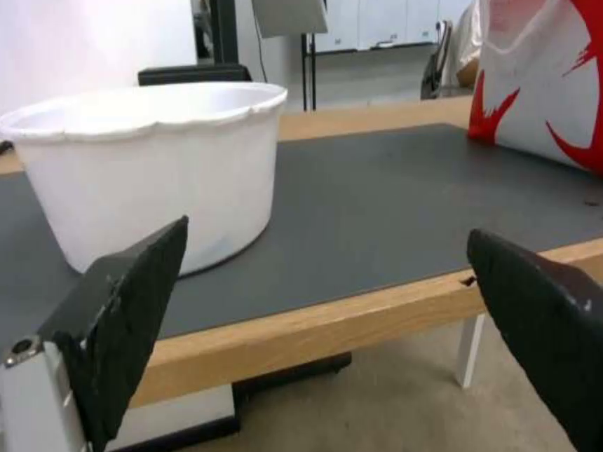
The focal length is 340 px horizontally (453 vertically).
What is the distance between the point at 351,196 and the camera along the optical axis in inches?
15.04

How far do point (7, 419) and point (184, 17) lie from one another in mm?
797

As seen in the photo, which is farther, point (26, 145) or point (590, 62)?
point (590, 62)

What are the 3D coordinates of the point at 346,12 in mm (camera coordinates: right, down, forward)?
(373, -1317, 2829)

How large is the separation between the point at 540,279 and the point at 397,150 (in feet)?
1.493

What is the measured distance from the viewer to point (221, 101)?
1.278ft

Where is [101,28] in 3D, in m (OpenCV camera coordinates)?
(-0.413, -0.306, 0.702)

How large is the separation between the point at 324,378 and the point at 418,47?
2.788m

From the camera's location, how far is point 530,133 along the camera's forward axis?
439mm

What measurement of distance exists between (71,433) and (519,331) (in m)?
0.111

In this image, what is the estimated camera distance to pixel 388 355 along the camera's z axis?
4.202ft

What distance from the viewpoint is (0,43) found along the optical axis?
66.2 centimetres

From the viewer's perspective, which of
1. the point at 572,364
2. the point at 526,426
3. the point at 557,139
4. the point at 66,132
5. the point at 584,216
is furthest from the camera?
the point at 526,426

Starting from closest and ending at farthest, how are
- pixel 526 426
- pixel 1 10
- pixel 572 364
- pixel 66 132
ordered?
pixel 572 364 < pixel 66 132 < pixel 1 10 < pixel 526 426

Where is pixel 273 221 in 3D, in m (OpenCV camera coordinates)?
(-0.028, -0.003, 0.342)

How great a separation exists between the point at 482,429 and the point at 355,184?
933 millimetres

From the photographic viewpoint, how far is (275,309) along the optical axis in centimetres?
23.8

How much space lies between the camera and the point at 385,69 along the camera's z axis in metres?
3.191

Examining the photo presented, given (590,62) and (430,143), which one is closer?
(590,62)

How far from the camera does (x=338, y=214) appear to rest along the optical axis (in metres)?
0.347

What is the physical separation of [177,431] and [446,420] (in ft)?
2.761

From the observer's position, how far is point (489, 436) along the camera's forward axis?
1.007 meters

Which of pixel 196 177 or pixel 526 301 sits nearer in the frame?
pixel 526 301
